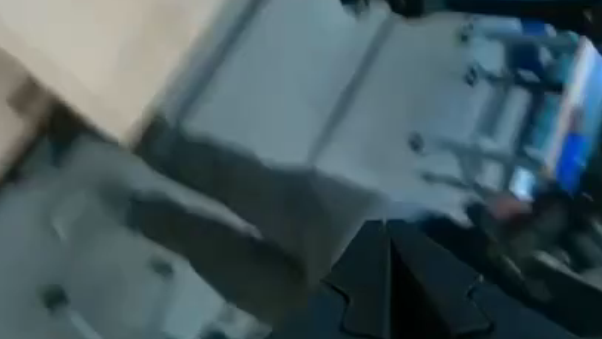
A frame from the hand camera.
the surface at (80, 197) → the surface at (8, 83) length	1.11 m.
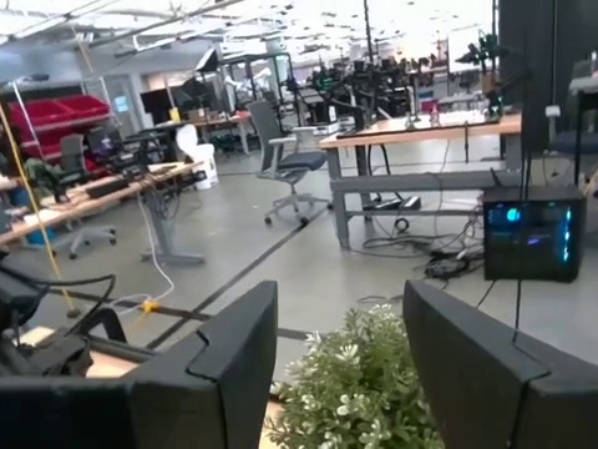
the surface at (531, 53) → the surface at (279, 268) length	2.17 m.
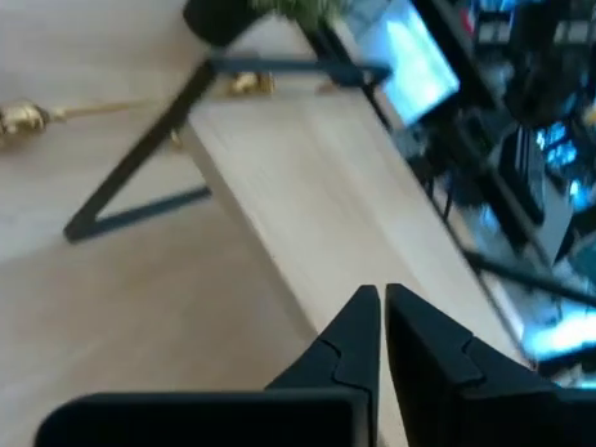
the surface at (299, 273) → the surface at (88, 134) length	0.23 m.
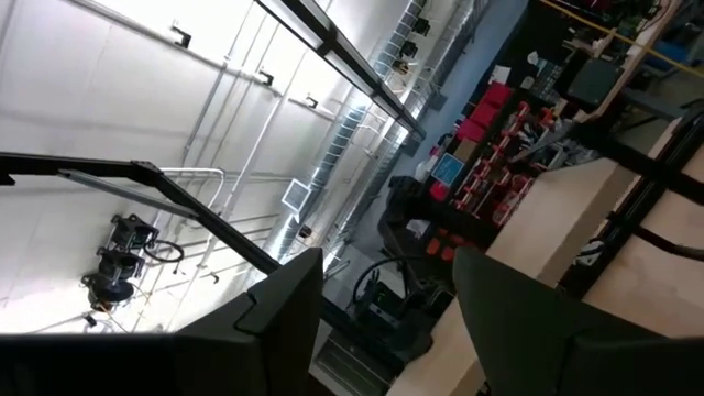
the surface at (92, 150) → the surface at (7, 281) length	0.89 m.
